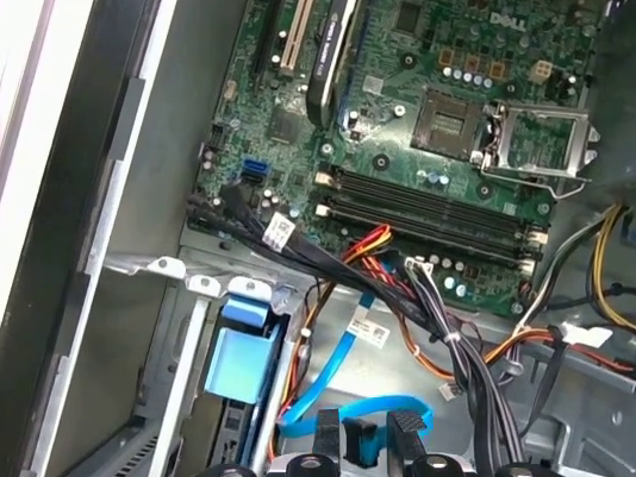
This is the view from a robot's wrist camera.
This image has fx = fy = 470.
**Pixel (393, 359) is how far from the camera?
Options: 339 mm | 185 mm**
339 mm

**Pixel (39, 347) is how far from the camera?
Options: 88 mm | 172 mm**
172 mm

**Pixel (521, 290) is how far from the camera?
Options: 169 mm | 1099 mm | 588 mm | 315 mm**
315 mm

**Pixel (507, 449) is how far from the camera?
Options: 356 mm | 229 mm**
229 mm

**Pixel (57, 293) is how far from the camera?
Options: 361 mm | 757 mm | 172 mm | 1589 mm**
172 mm

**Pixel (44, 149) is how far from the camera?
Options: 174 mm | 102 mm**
174 mm

